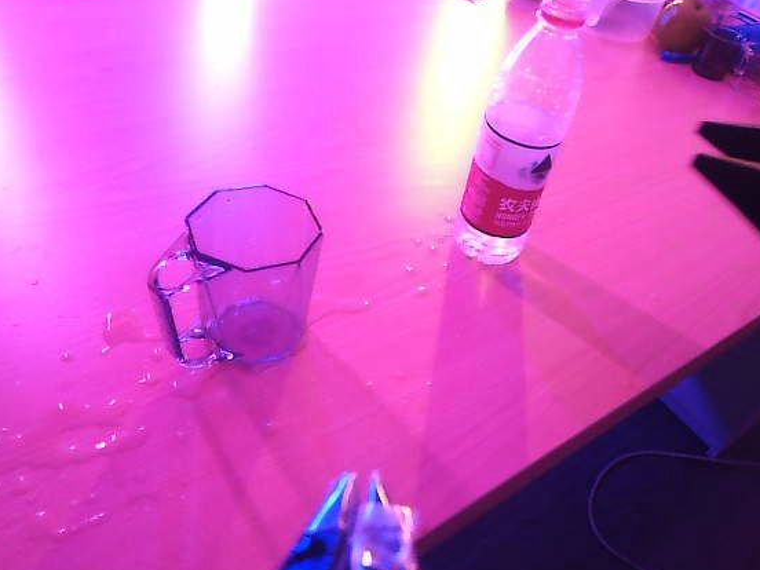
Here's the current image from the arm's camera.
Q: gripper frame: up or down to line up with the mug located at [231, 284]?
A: Down
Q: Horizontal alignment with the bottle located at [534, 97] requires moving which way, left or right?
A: Right
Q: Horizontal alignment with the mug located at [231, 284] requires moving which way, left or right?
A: Left
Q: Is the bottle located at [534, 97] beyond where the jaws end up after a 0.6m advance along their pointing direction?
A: No
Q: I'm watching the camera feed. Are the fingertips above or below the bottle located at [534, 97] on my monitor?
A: Below
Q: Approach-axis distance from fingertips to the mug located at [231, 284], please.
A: 9.7in
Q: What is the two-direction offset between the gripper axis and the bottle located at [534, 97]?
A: Right by 3.5in and down by 1.7in
